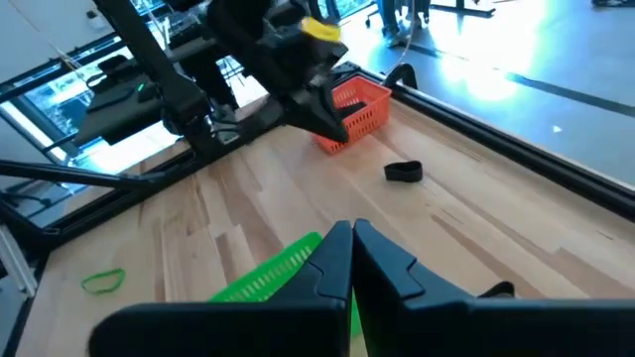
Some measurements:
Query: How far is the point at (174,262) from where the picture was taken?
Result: 489 mm
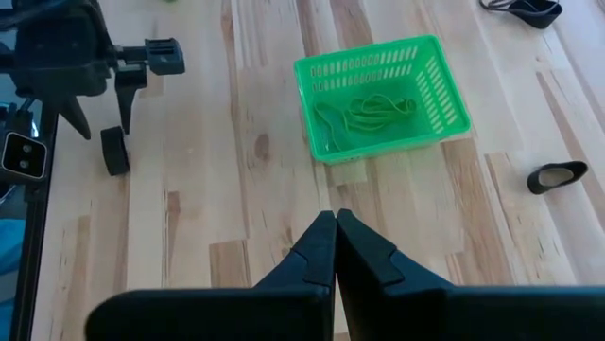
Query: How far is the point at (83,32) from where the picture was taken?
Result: 231 mm
